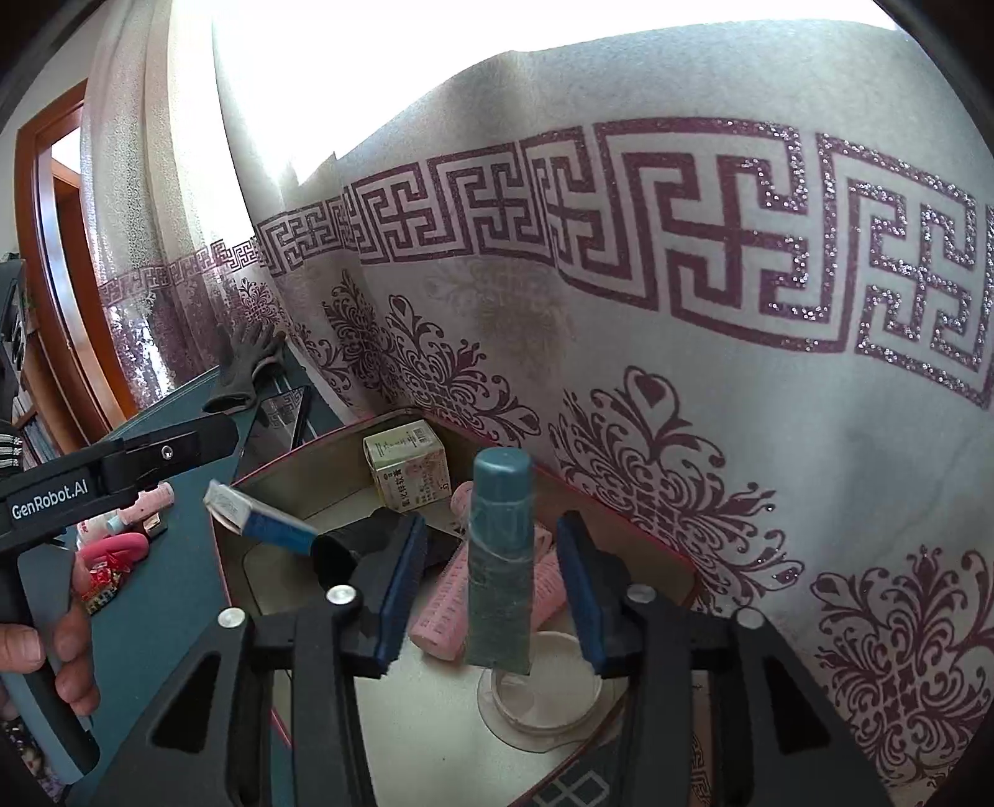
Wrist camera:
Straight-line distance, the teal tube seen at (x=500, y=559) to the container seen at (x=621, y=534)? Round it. 0.10 m
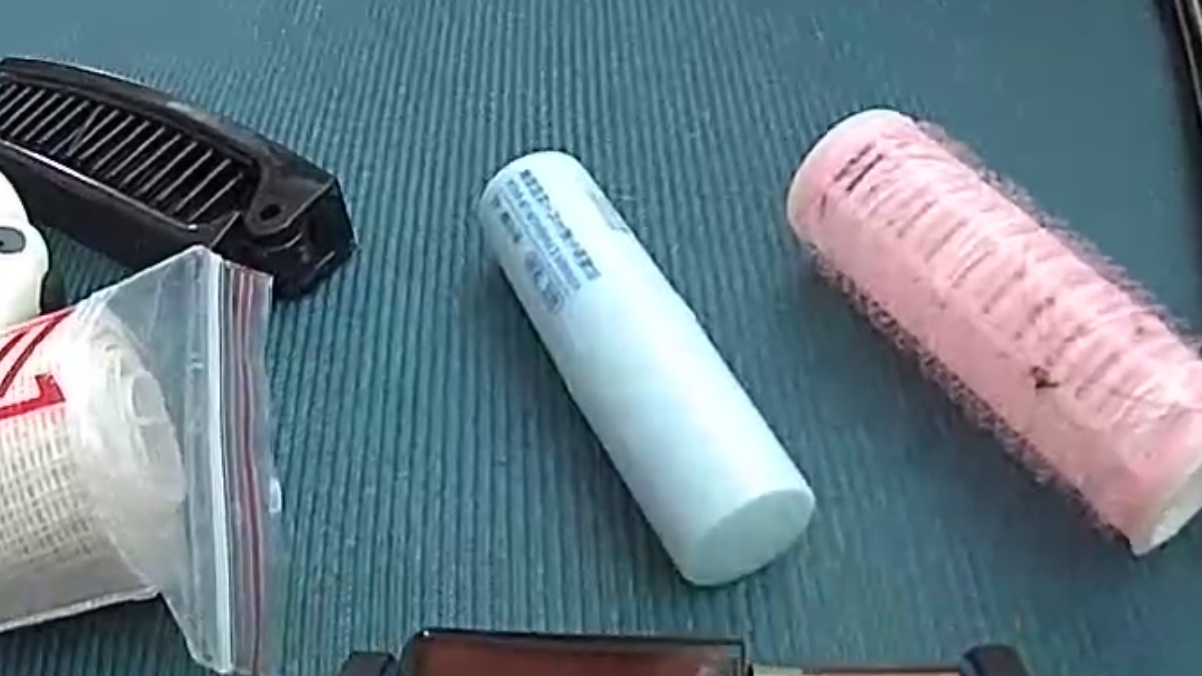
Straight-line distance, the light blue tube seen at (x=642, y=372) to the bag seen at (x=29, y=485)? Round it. 0.07 m
